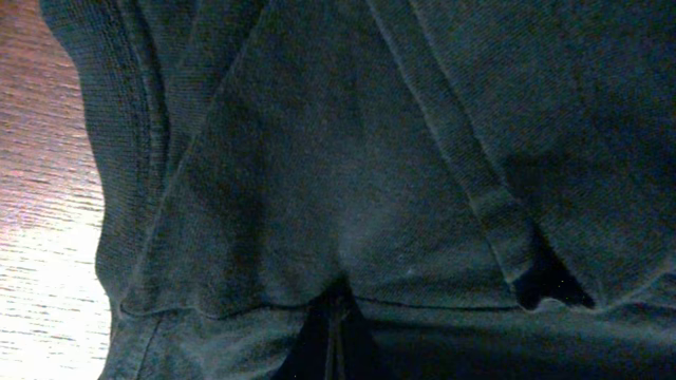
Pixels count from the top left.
**Question:** what depth is pixel (73,338) at
(1) 2.3 cm
(2) 5.0 cm
(3) 10.7 cm
**Answer:** 3

**Question:** What's the camera depth reading for pixel (107,152)?
(1) 8.3 cm
(2) 40.1 cm
(3) 18.3 cm
**Answer:** 1

**Question:** How far away from the viewer does pixel (152,48) sit?
(1) 4.8 cm
(2) 7.6 cm
(3) 11.8 cm
**Answer:** 2

